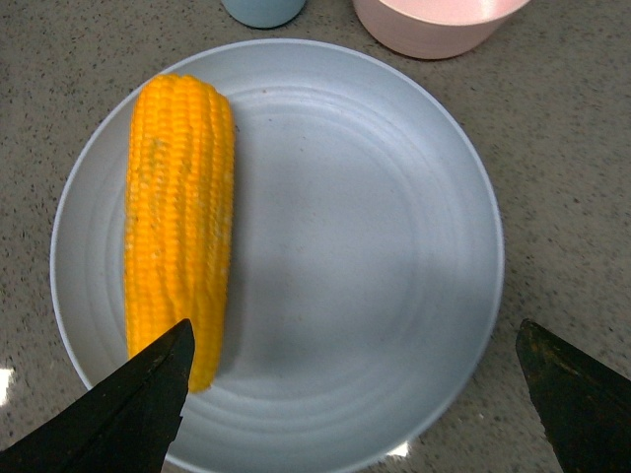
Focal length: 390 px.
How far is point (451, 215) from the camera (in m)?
0.211
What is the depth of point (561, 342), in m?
0.089
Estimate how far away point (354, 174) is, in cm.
22.5
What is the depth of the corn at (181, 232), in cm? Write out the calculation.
Real size ≈ 4.7 cm
Edges: (125, 230), (229, 234)
Size in pixels = √((229 - 125)² + (234 - 230)²) = 104 px
Distance = focal length · real size / size in pixels = 390 · 4.7 / 104 = 17.6 cm
